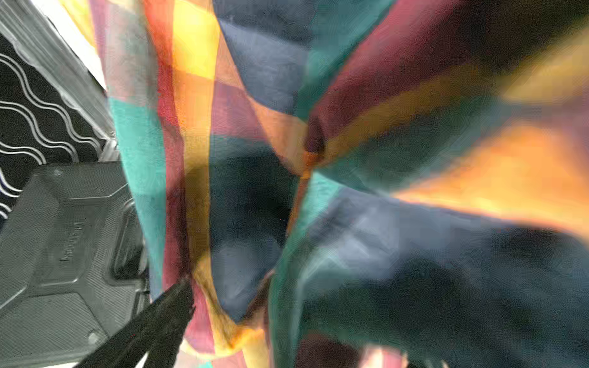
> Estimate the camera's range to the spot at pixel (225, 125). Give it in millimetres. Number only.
138
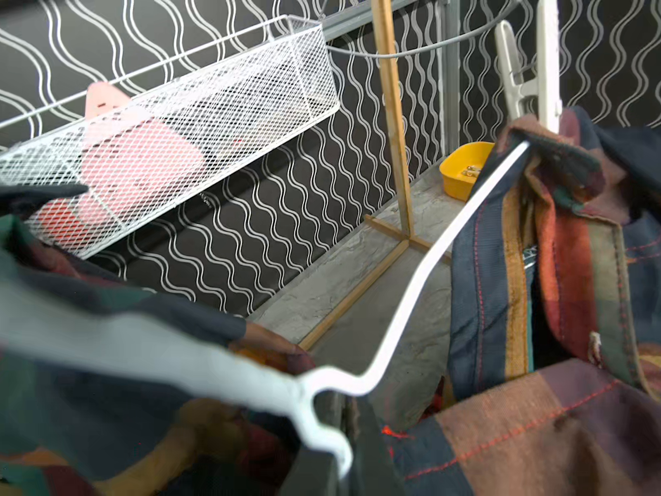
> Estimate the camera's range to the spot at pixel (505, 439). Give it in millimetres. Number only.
110
